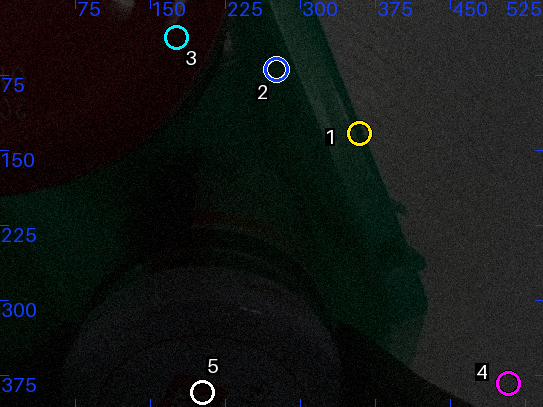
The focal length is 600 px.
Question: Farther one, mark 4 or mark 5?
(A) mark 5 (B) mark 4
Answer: B

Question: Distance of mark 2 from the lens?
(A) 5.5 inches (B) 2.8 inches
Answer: A

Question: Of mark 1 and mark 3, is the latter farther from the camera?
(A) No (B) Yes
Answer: A

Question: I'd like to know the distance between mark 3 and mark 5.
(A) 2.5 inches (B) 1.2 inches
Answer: A

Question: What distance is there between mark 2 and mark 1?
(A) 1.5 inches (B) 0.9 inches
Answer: B

